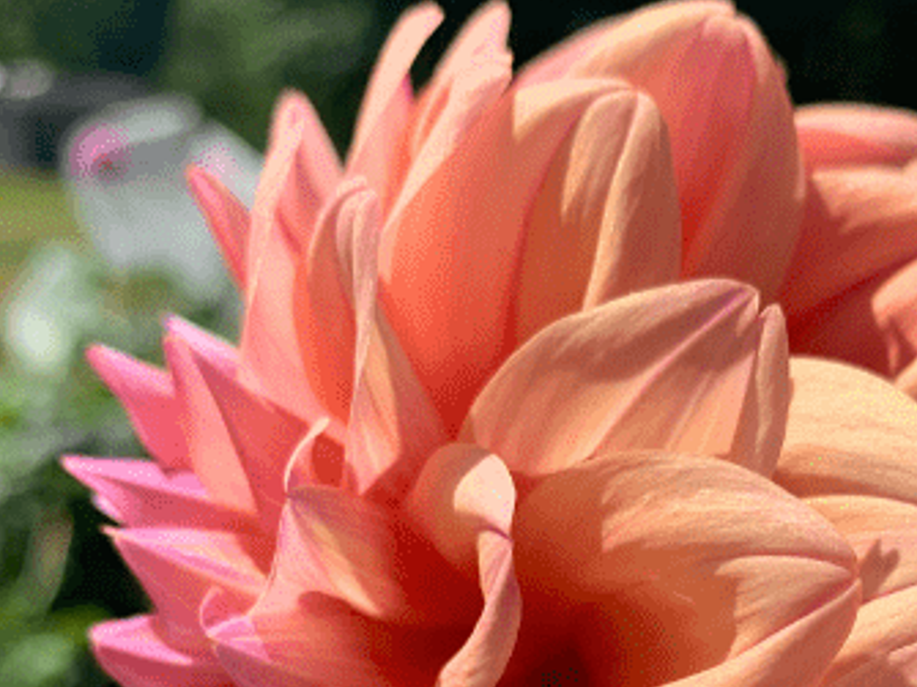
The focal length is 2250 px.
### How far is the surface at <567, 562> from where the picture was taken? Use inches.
about 9.1 inches

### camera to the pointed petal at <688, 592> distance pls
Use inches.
about 8.9 inches

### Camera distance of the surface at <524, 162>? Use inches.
about 9.1 inches

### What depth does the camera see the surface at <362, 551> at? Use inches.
about 9.0 inches

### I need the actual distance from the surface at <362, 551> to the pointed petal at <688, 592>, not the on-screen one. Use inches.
about 1.3 inches

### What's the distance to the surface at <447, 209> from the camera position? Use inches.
about 9.1 inches

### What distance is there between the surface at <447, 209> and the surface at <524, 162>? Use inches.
about 0.4 inches

